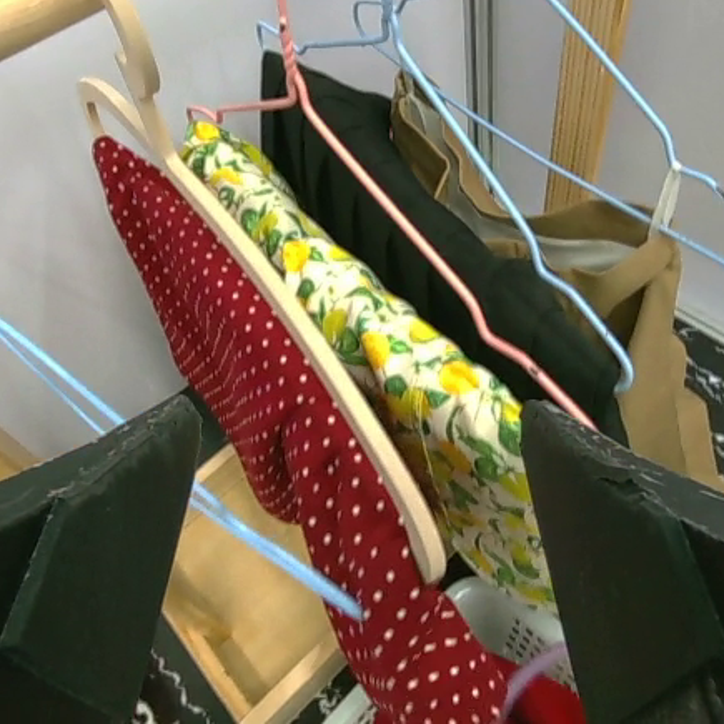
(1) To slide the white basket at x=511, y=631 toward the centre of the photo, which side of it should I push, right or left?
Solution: right
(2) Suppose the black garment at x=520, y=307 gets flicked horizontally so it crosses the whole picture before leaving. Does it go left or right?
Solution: left
